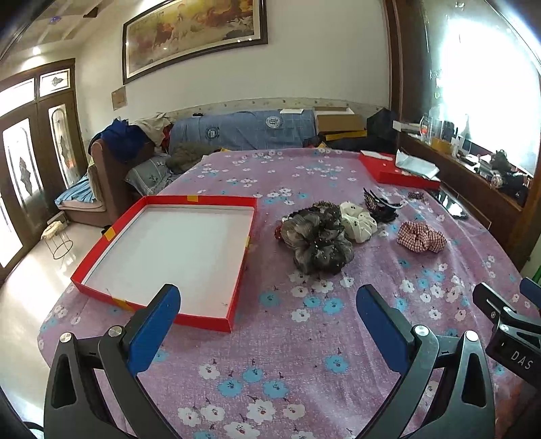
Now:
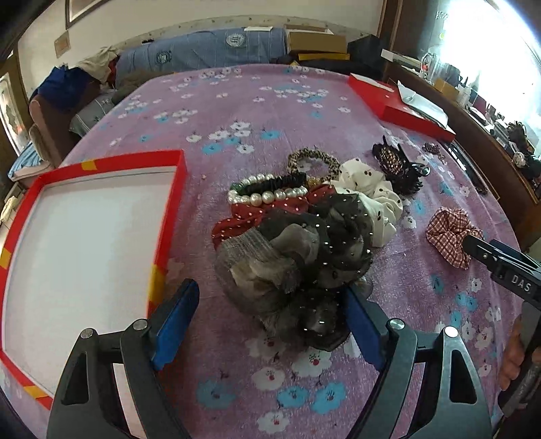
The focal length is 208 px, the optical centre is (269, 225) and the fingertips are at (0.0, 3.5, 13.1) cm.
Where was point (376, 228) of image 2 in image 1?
[355, 230]
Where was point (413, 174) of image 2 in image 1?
[389, 210]
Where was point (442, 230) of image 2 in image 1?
[405, 234]
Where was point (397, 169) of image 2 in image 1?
[375, 206]
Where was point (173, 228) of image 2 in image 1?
[253, 232]
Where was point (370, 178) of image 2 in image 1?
[354, 210]
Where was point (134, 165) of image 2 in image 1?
[226, 203]
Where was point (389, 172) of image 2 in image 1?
[371, 209]
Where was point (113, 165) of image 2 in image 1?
[210, 201]
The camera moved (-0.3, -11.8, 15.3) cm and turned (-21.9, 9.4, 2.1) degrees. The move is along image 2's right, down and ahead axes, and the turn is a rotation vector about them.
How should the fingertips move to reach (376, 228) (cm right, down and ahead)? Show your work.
Match in image 1: (355, 230)
Lens distortion: small
With the camera's turn undone = (355, 230) rotated by (21.9, -9.4, -2.1) degrees = (320, 146)
Shift in y = 146 - 228 = -82 px
Pixels from centre = 146 - 225 = -79 px
Depth = (focal length × move down - pixels from centre × move ahead) / shift = (208 × (-11.8) - (-79) × 15.3) / (-82) = (-2454.4 - (-1208.7)) / (-82) = -1245.7 / (-82) = 15.2 cm
Right of the camera ≈ 8.7 cm
Down from the camera ≈ 0.2 cm
Offset = (right, down, depth) - fingertips = (8.7, 0.2, 15.2) - (0.0, 3.5, 13.1) = (8.7, -3.3, 2.1) cm
Between the fingers? no
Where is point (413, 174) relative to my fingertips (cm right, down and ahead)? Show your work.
Match in image 1: (389, 210)
Lens distortion: too large to triangulate
Depth ≈ 21.2 cm
Right of the camera ≈ 18.2 cm
Down from the camera ≈ -6.5 cm
Offset = (right, down, depth) - fingertips = (18.2, -6.5, 21.2) - (0.0, 3.5, 13.1) = (18.2, -10.0, 8.1) cm
Between the fingers? no
